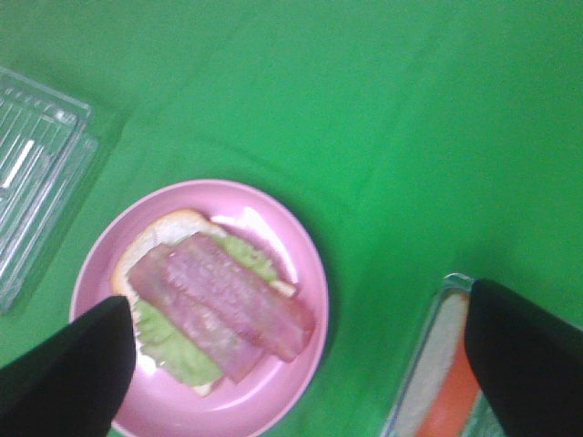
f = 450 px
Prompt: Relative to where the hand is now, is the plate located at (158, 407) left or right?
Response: left

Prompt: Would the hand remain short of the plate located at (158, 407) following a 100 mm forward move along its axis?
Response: yes

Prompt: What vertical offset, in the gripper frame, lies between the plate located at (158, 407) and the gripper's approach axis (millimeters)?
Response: 213 down

